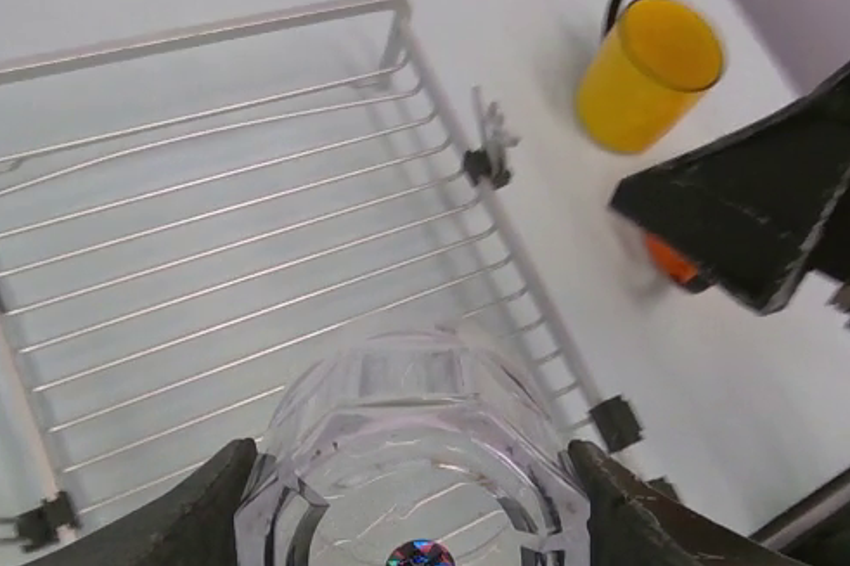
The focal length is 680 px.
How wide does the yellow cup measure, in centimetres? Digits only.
8.2

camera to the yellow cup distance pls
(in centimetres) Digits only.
48.8

